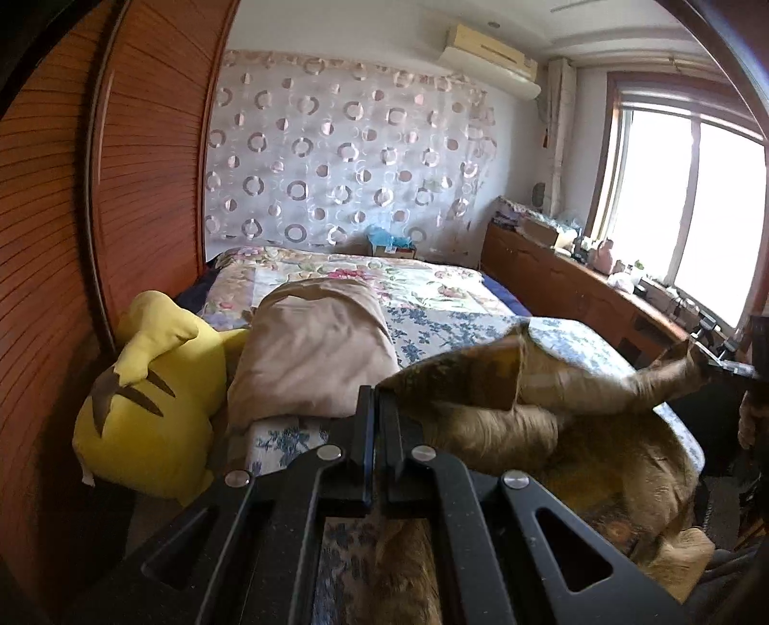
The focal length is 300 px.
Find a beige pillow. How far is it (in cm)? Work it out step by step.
Pixel: (318, 341)
Edges: (241, 357), (391, 340)
Span in pixels = sqrt((391 - 241)^2 + (357 - 340)^2) = 151 px
Physical span: about 16.7 cm
Depth = focal length * physical span / span in pixels = 300 * 16.7 / 151 = 33.2 cm
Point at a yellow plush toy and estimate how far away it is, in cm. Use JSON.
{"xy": [142, 428], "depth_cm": 28.7}
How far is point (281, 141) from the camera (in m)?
1.636
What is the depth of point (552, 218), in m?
1.926
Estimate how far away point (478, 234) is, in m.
2.299
